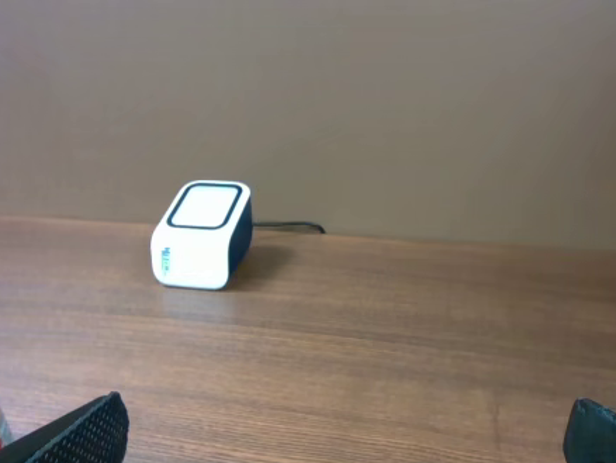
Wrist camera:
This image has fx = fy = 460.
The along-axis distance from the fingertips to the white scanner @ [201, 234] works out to 37.6 cm.
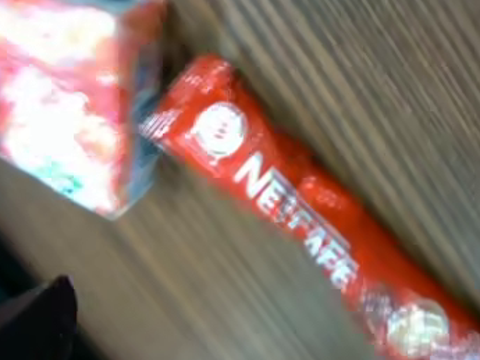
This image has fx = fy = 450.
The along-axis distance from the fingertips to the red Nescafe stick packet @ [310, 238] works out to 3.9 cm.
